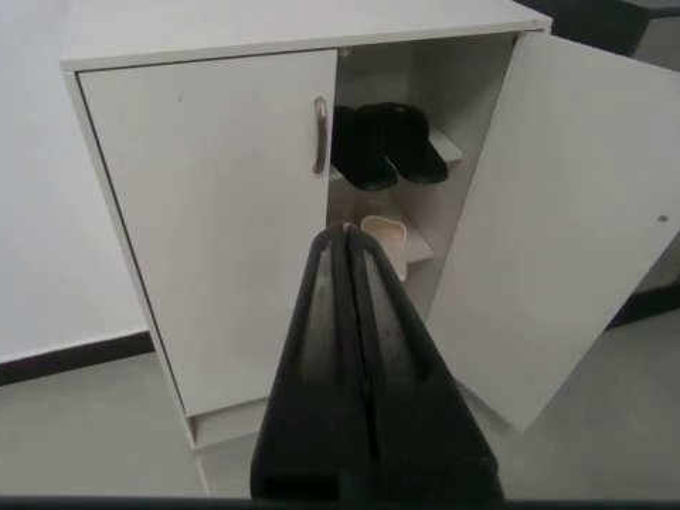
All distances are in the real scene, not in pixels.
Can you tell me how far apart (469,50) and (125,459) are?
106.0 cm

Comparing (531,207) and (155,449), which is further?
(155,449)

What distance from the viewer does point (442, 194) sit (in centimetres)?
88.7

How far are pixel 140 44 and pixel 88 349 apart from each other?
0.911 metres

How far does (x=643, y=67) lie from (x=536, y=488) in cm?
88.5

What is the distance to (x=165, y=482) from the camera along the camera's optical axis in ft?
3.199

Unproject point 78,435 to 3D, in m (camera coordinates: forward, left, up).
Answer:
(1.025, 0.603, -0.417)

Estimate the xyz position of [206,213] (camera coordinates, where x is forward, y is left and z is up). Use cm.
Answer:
(58.3, 17.1, 5.3)

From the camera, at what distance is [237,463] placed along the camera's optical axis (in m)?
1.022

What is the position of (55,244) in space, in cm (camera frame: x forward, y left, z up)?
(89.5, 57.0, 2.1)

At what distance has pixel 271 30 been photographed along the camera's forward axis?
490 mm

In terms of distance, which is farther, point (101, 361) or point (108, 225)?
point (101, 361)

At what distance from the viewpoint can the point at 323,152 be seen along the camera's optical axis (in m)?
0.583

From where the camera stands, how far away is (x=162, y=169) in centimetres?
51.6

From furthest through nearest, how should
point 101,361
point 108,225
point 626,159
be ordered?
1. point 101,361
2. point 108,225
3. point 626,159

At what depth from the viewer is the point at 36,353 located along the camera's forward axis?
1.069m

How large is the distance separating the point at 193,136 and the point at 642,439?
127.2 centimetres

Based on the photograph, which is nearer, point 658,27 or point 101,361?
point 658,27

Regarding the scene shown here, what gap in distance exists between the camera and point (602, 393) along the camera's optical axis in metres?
1.265

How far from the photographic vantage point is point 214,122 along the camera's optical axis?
0.506 meters

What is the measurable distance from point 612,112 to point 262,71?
1.435 ft

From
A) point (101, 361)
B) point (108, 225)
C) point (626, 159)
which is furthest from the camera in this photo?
point (101, 361)

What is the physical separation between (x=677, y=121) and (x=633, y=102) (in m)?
0.051
